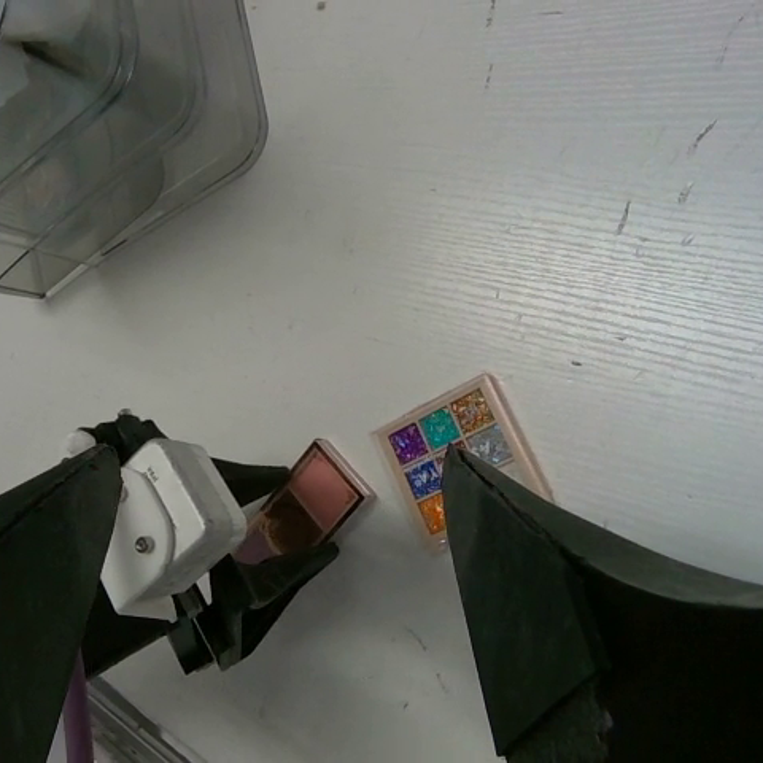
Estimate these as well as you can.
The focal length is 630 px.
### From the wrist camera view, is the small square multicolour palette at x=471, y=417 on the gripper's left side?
no

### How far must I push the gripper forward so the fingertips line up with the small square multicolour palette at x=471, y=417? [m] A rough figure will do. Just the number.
0.10

